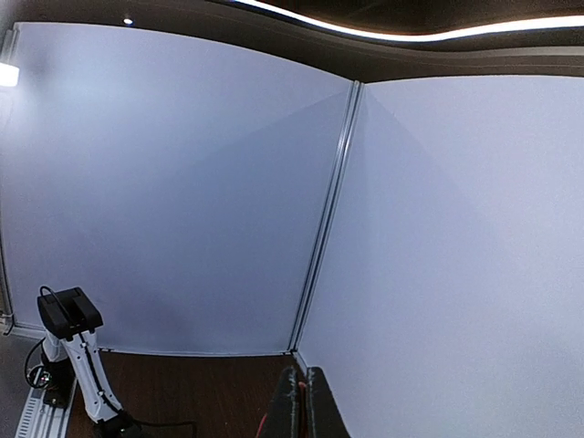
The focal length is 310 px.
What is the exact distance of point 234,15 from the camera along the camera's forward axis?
9.217 feet

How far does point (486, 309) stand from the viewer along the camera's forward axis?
1.458 feet

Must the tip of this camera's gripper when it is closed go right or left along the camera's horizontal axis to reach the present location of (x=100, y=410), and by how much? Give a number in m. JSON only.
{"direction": "left", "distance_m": 0.348}

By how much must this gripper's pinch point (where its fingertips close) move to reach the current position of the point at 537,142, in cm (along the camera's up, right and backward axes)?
(17.3, 38.1, -28.7)

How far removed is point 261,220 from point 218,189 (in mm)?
160

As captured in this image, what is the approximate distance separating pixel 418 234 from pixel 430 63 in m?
2.937

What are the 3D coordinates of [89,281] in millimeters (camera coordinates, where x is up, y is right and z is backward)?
(-190, -612, -764)

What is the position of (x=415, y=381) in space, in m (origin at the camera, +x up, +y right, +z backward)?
(-0.348, 0.252, -0.559)

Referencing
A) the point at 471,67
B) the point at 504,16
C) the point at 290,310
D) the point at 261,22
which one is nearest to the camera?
the point at 290,310

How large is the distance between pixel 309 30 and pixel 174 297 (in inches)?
124.70

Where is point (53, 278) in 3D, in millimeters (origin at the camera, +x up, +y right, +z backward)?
(-184, -726, -714)

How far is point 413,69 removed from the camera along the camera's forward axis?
117.34 inches

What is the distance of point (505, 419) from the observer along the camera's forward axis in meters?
0.350

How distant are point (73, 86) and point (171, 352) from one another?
2.782 feet

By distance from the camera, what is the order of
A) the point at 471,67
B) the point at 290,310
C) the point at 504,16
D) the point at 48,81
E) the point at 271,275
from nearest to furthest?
the point at 48,81 < the point at 271,275 < the point at 290,310 < the point at 504,16 < the point at 471,67

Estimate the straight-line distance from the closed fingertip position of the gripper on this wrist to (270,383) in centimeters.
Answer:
90.1

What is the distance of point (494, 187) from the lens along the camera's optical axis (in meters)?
0.459

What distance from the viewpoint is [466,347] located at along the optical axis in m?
0.465

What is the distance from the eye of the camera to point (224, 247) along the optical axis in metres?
0.892

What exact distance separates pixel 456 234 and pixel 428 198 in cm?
10.8

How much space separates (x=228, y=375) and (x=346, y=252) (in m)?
0.522

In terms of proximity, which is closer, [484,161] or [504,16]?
[484,161]

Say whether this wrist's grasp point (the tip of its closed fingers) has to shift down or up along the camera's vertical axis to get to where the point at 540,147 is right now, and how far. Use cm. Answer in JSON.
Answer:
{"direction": "up", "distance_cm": 16.4}

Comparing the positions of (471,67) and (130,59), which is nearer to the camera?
(130,59)

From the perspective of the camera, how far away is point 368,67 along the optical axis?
3327 millimetres

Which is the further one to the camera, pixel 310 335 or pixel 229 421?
pixel 310 335

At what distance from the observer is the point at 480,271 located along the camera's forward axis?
1.542ft
